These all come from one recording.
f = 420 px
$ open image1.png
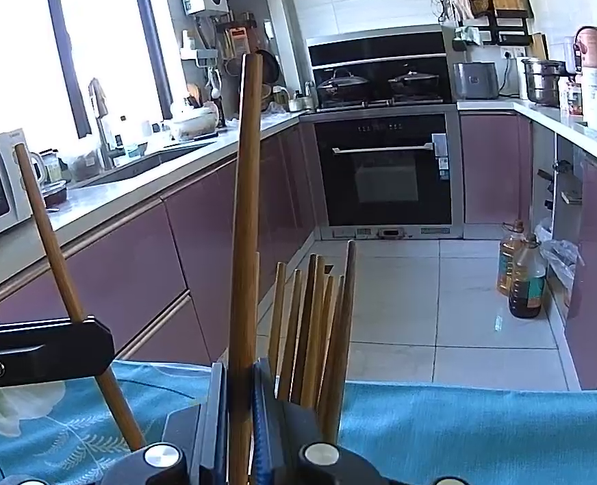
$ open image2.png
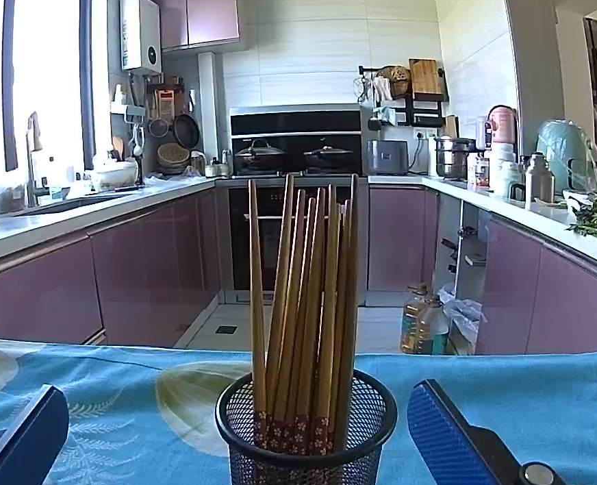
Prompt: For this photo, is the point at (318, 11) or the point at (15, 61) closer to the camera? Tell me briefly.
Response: The nearer one is the point at (15, 61).

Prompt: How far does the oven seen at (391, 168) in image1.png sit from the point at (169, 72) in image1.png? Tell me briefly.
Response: About 1.36 metres apart.

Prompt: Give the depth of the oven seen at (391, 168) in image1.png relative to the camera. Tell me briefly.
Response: Roughly 2.29 metres from the viewpoint.

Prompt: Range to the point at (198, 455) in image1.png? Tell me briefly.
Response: Around 0.08 metres.

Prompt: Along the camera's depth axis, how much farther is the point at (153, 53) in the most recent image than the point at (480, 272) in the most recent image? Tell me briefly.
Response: Around 0.79 metres deeper.

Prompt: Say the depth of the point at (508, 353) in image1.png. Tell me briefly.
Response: Roughly 1.40 metres from the viewpoint.

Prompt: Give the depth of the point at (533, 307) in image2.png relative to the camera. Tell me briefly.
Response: Close to 0.97 metres.

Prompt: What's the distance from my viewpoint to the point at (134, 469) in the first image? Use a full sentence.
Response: The point at (134, 469) in the first image sits about 0.07 metres away.

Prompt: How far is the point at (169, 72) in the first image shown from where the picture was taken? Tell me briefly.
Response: It's roughly 2.21 metres from the lens.

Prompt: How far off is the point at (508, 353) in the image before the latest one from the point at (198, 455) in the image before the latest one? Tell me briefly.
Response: It's about 1.59 metres.

